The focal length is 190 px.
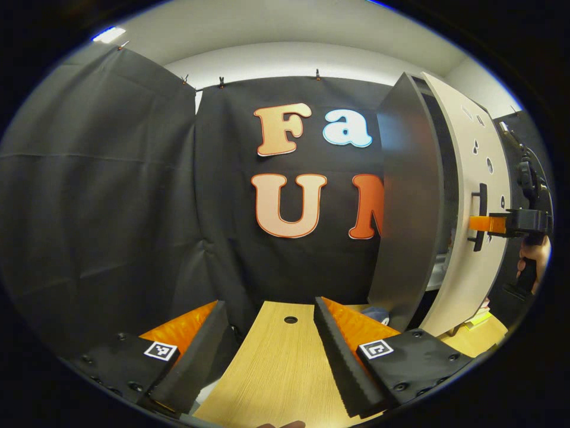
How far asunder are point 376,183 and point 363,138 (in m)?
0.254

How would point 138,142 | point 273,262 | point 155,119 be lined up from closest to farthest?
point 138,142 → point 155,119 → point 273,262

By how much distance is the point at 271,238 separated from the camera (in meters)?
0.860

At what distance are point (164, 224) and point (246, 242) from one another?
39.6 cm

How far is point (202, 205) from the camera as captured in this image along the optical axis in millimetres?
811

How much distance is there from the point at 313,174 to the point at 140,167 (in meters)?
0.702

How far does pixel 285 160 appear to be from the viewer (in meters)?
0.828

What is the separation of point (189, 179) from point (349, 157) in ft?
2.432

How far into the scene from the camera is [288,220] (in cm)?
84.5

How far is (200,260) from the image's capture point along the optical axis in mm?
775

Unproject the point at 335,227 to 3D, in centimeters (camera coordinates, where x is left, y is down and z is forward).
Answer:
(-22.4, 6.9, 81.3)

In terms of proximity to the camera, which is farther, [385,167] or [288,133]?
[288,133]

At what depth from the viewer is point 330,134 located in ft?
2.655

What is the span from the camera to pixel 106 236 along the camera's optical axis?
1.196 ft

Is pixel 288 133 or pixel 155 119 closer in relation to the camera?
pixel 155 119

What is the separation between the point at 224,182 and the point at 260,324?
73.1 centimetres

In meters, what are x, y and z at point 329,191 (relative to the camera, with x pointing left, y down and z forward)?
(-0.195, -0.111, 0.814)

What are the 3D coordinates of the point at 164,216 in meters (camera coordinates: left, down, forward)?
(0.466, 0.010, 0.633)

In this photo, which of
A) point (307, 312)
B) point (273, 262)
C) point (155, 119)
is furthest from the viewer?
point (273, 262)

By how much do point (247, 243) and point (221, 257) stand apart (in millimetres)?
148

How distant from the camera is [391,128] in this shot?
50.7 cm

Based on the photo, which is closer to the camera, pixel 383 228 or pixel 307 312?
pixel 383 228

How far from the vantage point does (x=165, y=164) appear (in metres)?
0.634
